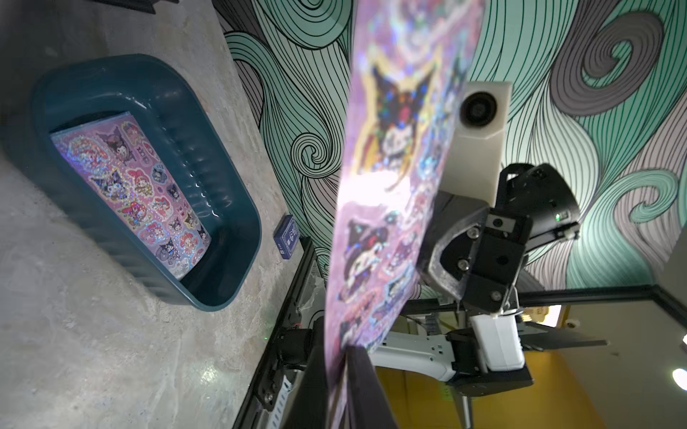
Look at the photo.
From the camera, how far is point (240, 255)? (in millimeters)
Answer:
350mm or so.
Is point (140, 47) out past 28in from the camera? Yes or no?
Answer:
no
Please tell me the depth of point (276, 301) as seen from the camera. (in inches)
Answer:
That's 20in.
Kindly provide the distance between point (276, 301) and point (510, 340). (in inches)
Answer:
About 16in apart.
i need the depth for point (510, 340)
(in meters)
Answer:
Around 0.36m.
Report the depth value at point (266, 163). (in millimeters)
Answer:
It's about 550mm away.
